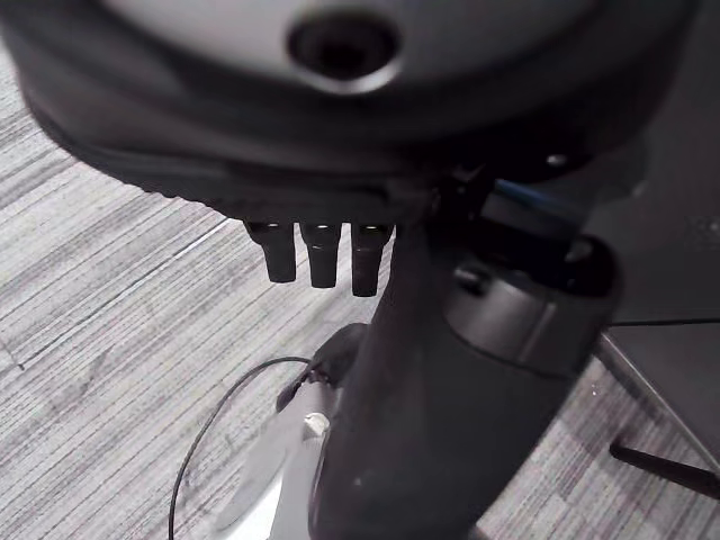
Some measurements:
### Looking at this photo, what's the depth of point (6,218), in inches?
The photo places point (6,218) at a depth of 21 inches.

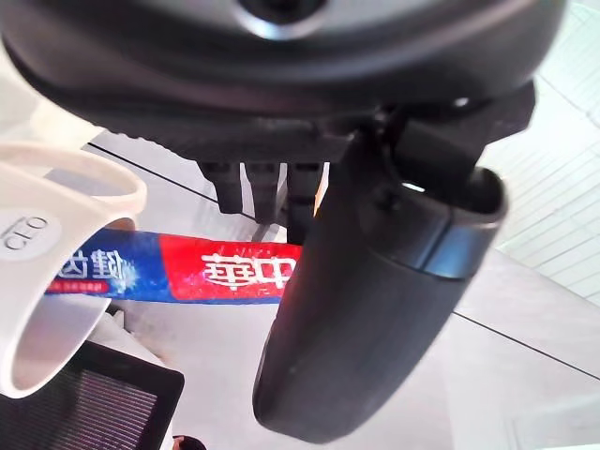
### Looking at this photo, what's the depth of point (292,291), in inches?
The photo places point (292,291) at a depth of 3 inches.

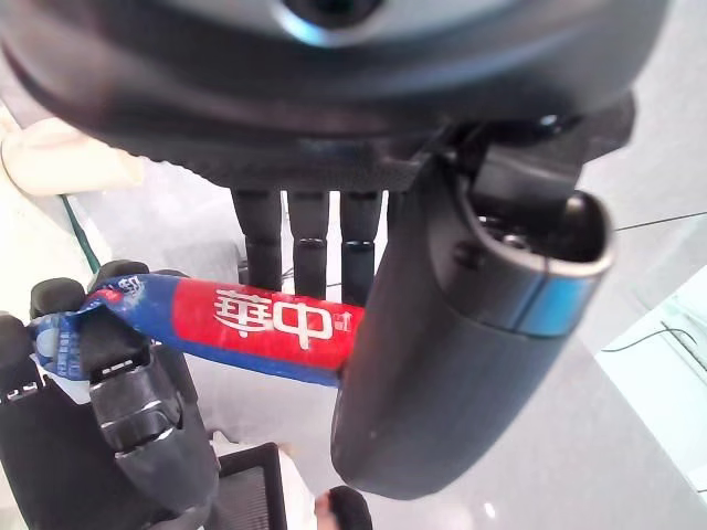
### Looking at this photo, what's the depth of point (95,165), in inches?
The photo places point (95,165) at a depth of 14 inches.

